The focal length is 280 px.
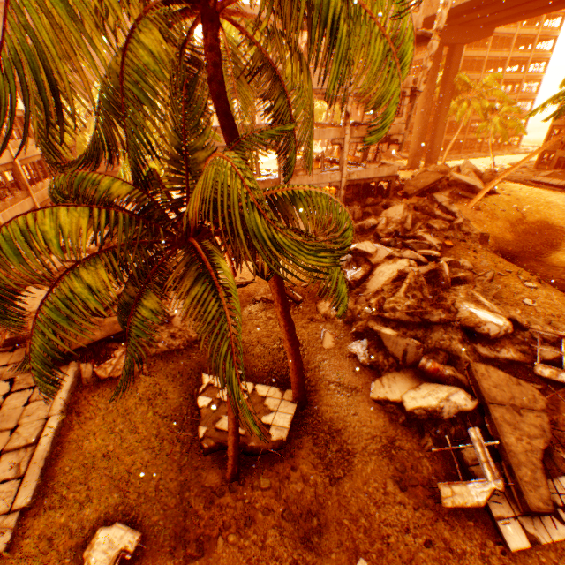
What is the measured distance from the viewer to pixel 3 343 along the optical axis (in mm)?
11602

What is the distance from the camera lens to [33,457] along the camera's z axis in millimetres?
7727

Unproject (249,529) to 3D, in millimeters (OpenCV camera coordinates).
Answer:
(-796, 5930, 6789)

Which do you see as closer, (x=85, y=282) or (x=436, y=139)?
(x=85, y=282)

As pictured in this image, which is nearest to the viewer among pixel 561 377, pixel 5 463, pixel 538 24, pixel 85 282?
pixel 85 282

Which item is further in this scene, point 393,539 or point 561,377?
point 561,377

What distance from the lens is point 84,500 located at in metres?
6.98

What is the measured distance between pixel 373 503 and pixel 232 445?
13.0 feet

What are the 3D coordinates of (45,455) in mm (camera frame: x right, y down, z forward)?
(-6519, 4747, 7770)

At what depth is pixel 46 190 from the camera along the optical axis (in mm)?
22297

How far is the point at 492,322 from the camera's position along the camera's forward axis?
1036cm

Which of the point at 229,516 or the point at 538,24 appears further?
the point at 538,24

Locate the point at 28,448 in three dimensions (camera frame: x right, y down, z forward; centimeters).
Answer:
(-717, 470, 798)

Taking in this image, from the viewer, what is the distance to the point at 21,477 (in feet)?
24.2

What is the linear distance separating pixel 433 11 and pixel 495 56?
30.7m

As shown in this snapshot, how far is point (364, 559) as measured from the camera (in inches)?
253

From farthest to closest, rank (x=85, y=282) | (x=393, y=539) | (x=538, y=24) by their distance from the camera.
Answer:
(x=538, y=24), (x=393, y=539), (x=85, y=282)

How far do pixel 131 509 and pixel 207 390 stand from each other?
3710 mm

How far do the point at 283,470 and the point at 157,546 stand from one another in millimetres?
3368

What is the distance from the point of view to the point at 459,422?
8.35m

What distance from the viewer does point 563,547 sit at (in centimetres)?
648

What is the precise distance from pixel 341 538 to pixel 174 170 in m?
8.57

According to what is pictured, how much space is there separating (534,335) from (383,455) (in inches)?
329
